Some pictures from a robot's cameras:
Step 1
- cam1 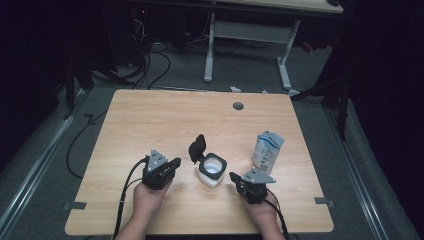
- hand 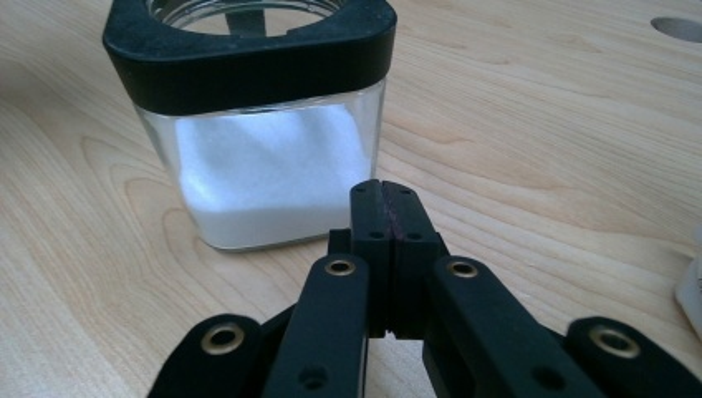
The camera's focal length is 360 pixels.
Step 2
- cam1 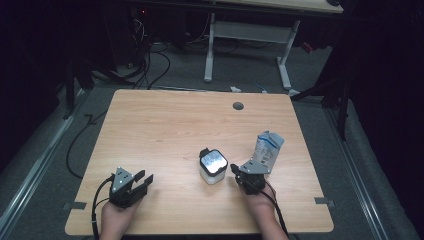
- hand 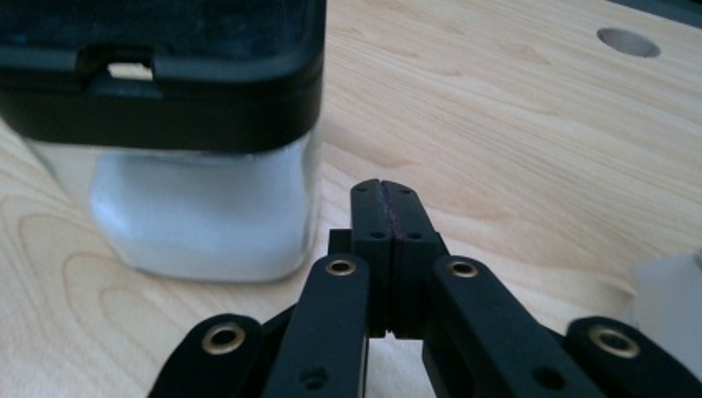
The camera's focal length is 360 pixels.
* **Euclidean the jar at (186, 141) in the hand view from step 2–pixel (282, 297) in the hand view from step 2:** 7.3 centimeters
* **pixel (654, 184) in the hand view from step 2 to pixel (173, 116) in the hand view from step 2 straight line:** 22.7 centimeters
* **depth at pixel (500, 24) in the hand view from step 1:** 28.8 centimeters
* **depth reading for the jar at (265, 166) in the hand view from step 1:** 12.1 centimeters
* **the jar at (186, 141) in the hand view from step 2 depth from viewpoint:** 7.5 centimeters
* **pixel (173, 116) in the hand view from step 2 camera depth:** 7.1 centimeters
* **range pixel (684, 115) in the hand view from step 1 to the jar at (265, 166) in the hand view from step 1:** 24.5 centimeters
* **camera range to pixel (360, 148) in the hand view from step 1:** 13.7 centimeters
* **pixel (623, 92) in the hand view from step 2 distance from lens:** 24.4 centimeters
